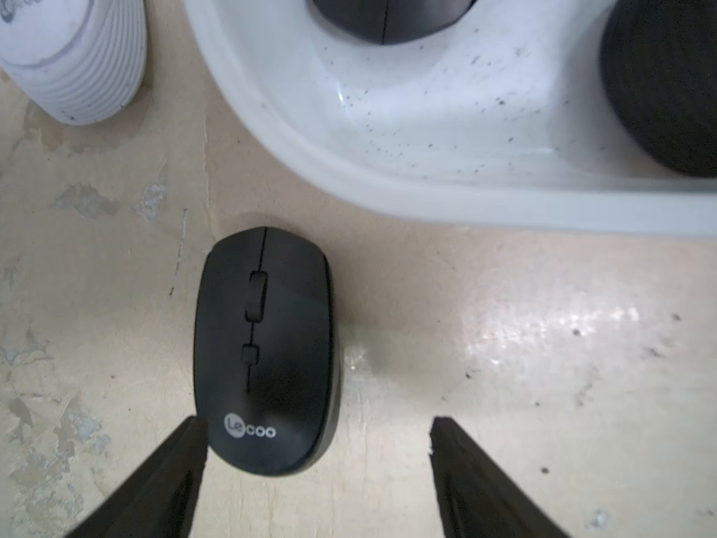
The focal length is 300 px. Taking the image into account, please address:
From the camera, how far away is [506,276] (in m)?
0.115

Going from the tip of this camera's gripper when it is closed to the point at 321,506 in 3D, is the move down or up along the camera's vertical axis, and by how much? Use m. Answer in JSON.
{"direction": "down", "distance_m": 0.057}

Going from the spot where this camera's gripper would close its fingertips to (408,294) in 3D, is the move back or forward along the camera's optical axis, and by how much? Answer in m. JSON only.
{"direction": "forward", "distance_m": 0.024}

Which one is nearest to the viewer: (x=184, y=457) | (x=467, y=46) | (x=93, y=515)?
(x=93, y=515)

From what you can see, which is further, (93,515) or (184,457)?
(184,457)

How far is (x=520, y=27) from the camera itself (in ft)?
0.322

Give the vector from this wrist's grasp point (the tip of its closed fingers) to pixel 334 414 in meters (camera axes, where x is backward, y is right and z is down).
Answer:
(-0.021, 0.002, 0.004)

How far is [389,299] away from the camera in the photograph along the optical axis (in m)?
0.121

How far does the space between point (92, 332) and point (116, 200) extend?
0.068m

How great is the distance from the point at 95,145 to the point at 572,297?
0.202 metres

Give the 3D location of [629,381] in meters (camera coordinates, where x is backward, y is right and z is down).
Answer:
(-0.118, 0.093, 0.036)

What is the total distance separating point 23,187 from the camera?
0.425 ft

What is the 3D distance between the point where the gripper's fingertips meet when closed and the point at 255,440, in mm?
28

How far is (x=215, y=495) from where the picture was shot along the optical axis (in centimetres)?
15.1

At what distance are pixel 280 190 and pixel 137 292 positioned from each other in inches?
3.40

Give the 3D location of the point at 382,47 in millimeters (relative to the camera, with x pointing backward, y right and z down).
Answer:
(-104, 8, -71)

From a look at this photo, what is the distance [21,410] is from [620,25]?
1.021ft

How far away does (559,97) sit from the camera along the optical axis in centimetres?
10.1

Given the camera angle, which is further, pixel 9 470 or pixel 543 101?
pixel 9 470

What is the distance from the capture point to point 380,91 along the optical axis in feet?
0.348

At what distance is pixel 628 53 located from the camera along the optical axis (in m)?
0.085

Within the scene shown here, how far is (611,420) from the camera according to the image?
12.1cm

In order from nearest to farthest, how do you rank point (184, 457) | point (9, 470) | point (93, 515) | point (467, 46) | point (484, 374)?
point (93, 515) → point (184, 457) → point (467, 46) → point (484, 374) → point (9, 470)

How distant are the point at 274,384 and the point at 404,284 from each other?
0.193 ft

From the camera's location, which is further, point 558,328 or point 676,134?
point 558,328

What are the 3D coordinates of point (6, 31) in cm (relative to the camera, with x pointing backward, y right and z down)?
(-8.6, -12.0, -7.6)

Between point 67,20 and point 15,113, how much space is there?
0.078 metres
